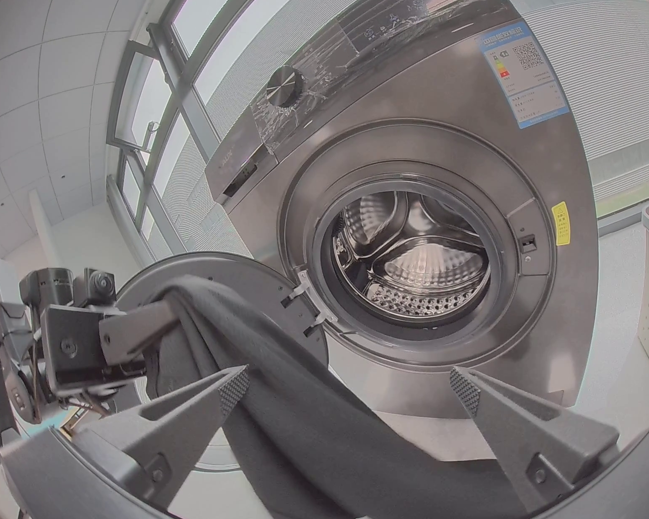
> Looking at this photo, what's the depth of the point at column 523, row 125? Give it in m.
0.150 meters
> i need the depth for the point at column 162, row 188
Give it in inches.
83.4 inches
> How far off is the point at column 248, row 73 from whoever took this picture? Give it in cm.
106.8 centimeters
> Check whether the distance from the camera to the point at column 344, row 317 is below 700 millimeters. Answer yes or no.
yes
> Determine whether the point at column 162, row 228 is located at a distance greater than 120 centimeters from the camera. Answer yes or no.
yes
